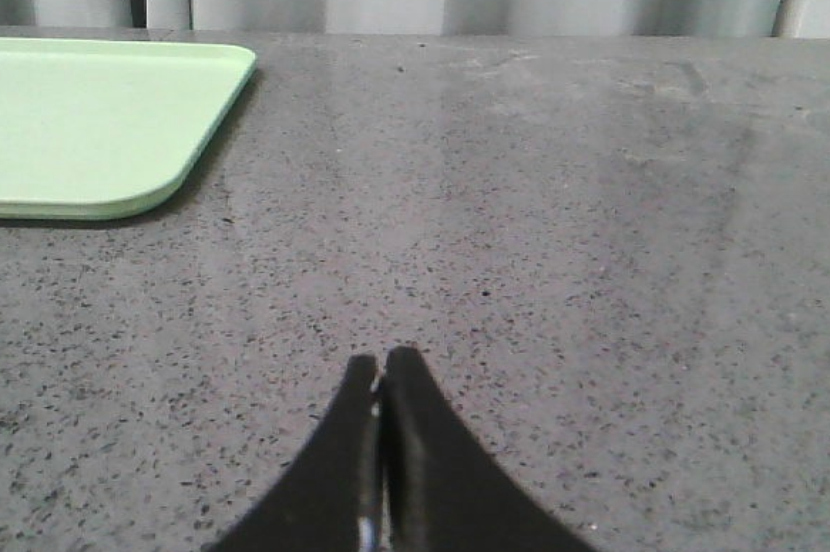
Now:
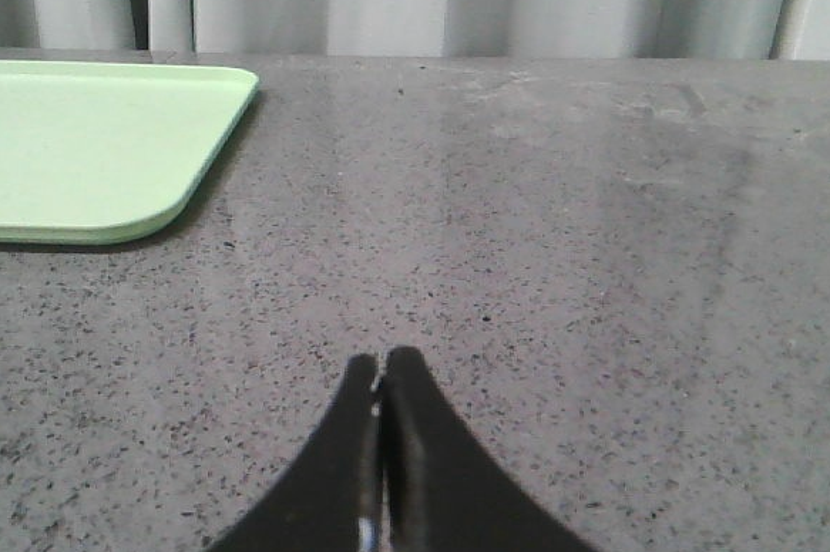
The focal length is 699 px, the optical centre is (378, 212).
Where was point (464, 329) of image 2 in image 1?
[464, 303]
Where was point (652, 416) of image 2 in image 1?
[651, 388]
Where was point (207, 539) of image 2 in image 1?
[205, 508]
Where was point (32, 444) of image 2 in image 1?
[30, 416]
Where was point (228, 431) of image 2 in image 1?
[227, 403]
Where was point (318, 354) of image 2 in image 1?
[317, 328]
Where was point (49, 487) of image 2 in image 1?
[47, 457]
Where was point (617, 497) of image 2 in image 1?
[615, 467]
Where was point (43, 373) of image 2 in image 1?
[41, 346]
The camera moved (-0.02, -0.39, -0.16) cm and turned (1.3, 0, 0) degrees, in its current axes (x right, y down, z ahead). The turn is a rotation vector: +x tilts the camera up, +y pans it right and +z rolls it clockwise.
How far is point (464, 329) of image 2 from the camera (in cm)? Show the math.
Match in image 1: (464, 303)
Lens distortion: small
Without the rotation = (464, 303) rotated by (-1.3, 0, 0) degrees = (464, 319)
Shift in y = 319 − 329 = -10 px
Pixels from centre = 319 − 212 = 107 px
Depth = (focal length × move down − pixels from centre × move ahead) ÷ shift = (699 × (-0.39) − 107 × (-0.16)) ÷ (-10) = (-272.61 − (-17.12)) ÷ (-10) = -255.49 ÷ (-10) = 25.5 cm
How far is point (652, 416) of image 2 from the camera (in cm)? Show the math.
Match in image 1: (651, 388)
Lens distortion: small
Without the rotation = (651, 388) rotated by (-1.3, 0, 0) degrees = (653, 405)
Shift in y = 405 − 416 = -11 px
Pixels from centre = 405 − 212 = 193 px
Depth = (focal length × move down − pixels from centre × move ahead) ÷ shift = (699 × (-0.39) − 193 × (-0.16)) ÷ (-11) = (-272.61 − (-30.88)) ÷ (-11) = -241.73 ÷ (-11) = 22.0 cm
